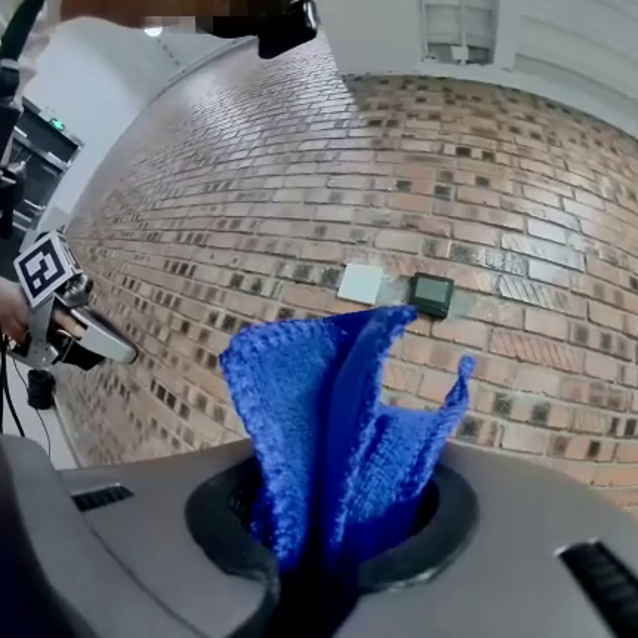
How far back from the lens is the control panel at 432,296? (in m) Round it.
0.46 metres

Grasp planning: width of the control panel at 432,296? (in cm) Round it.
9 centimetres

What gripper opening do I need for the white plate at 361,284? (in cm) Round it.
9 centimetres

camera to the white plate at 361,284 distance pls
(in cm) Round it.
51 centimetres

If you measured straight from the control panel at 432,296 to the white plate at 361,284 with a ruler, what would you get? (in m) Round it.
0.16 metres

